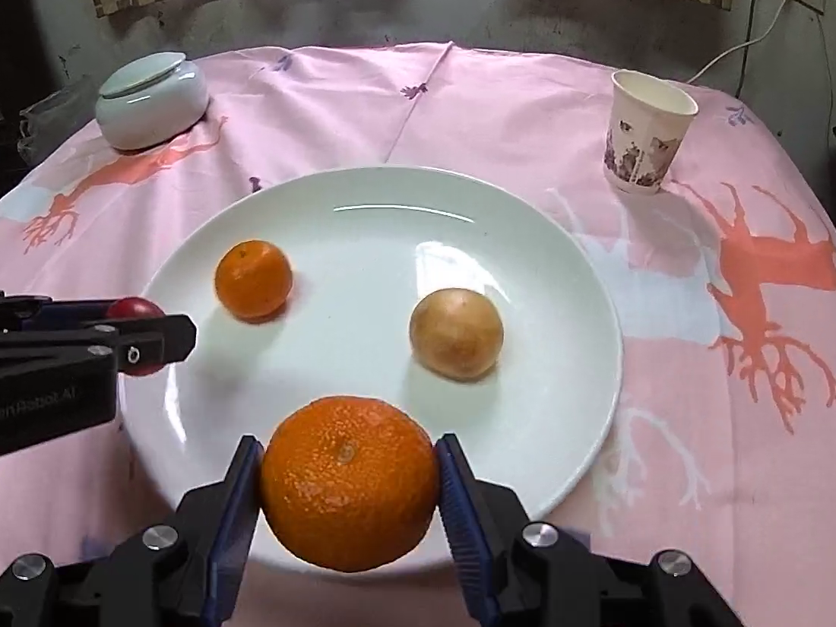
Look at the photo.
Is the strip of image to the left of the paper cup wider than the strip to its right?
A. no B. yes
B
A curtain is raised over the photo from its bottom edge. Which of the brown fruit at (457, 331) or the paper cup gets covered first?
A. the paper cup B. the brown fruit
B
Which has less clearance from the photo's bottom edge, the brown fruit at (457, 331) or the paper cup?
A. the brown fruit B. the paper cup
A
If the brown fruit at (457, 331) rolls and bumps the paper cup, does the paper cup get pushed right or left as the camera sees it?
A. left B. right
B
